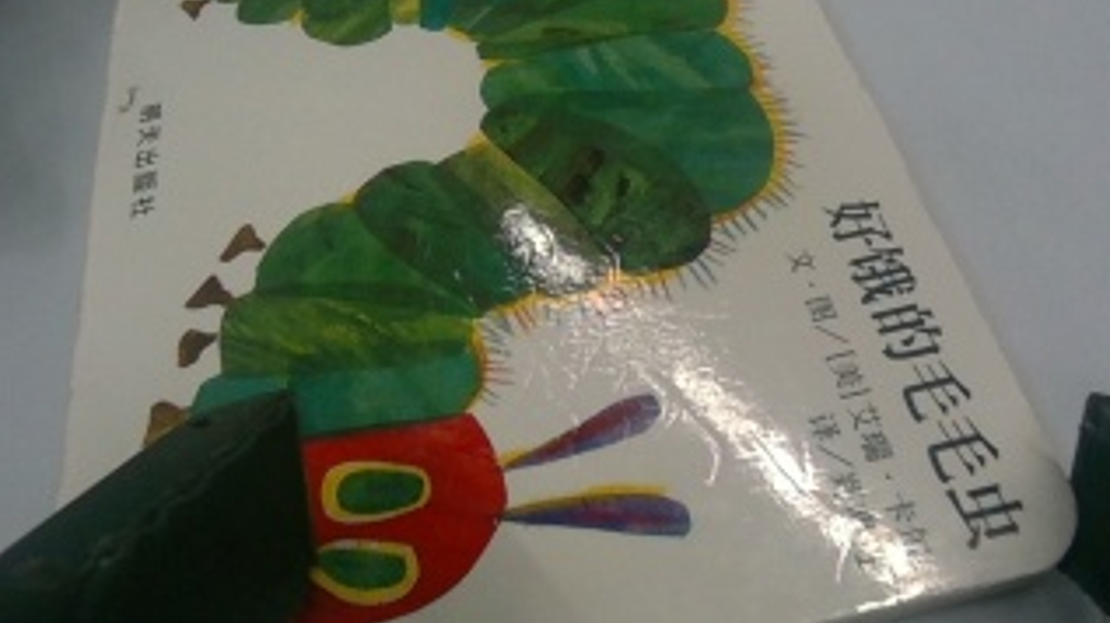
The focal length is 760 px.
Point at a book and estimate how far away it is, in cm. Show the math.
Position in the image: (509, 208)
Endpoints: (75, 390), (912, 188)
Size in the image = sqrt((912 - 75)**2 + (390 - 188)**2) = 861 px
Actual size ~ 11.5 cm
Depth = focal length * actual size / size in the image = 760 * 11.5 / 861 = 10.2 cm
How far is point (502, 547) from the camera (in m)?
0.09
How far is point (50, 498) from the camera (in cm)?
11.7
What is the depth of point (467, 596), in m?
0.08
